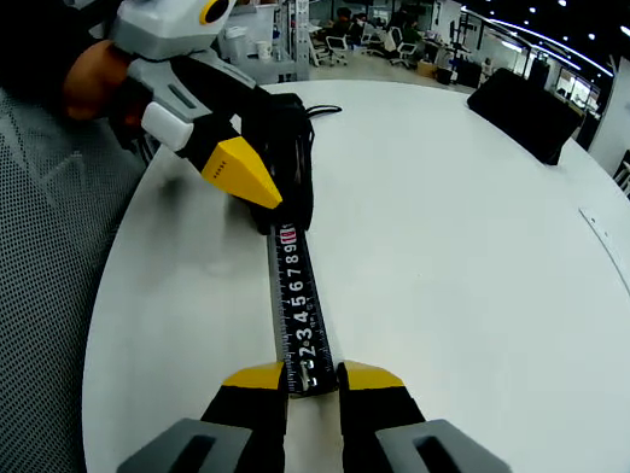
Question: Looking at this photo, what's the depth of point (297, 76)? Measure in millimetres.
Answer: 848 mm

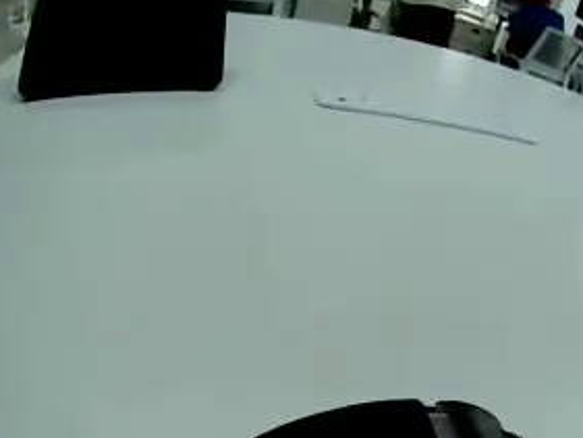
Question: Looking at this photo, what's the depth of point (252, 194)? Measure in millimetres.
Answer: 297 mm

